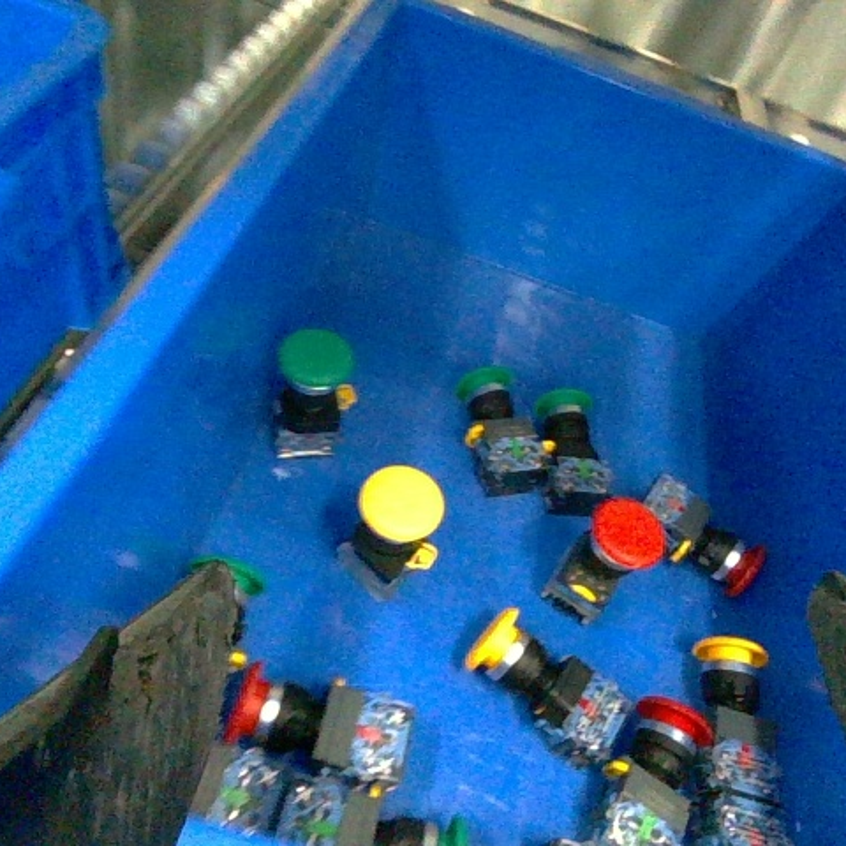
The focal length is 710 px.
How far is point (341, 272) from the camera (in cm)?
51.7
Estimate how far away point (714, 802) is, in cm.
31.9
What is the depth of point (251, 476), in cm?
38.9
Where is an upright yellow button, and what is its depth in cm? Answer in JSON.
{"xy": [402, 504], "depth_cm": 32.3}
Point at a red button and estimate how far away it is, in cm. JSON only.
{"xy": [628, 534], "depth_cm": 35.3}
